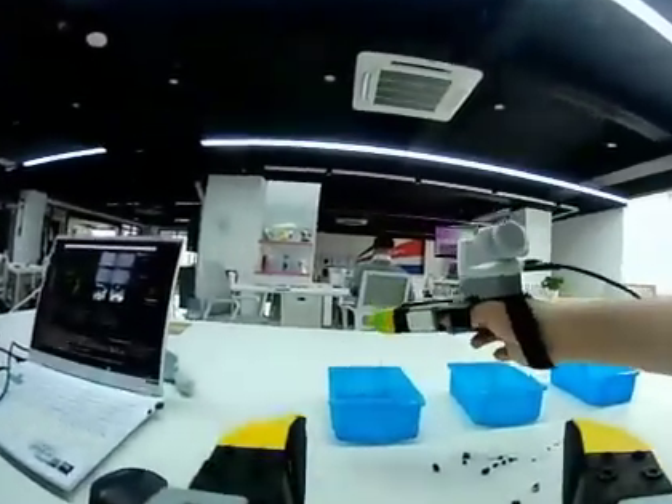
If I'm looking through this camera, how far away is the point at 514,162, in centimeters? 381.2 centimeters
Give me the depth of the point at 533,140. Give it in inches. 122.3 inches
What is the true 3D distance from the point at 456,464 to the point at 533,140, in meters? 3.755 meters
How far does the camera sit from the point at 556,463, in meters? 0.262 meters
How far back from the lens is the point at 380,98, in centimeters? 267.5 centimeters
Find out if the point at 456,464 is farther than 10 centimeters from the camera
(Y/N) Y
